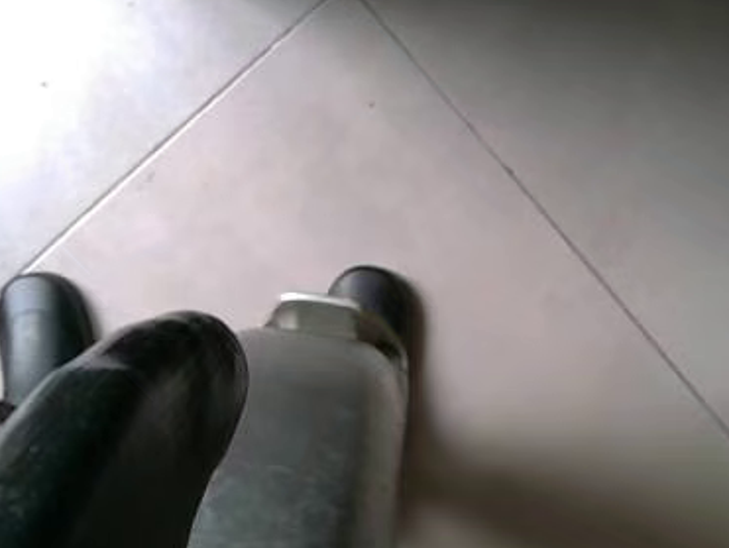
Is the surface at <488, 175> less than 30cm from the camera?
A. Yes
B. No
B
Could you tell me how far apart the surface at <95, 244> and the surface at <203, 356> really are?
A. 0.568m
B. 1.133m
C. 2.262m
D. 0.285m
A
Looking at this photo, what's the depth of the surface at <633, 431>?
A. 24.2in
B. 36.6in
A
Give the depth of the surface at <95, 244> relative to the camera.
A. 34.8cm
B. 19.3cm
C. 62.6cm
C
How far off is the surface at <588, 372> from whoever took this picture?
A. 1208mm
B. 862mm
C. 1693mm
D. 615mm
D
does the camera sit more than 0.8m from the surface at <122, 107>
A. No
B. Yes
A
